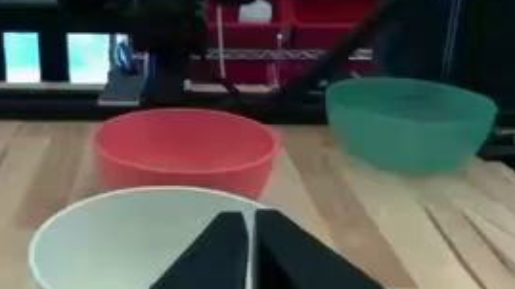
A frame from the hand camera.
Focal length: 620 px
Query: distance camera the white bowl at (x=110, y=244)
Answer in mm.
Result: 375
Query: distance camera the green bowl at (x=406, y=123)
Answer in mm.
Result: 601
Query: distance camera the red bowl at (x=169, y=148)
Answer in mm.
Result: 560
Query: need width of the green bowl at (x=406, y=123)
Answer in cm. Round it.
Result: 16
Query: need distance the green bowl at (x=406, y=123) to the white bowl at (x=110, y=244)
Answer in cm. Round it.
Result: 35
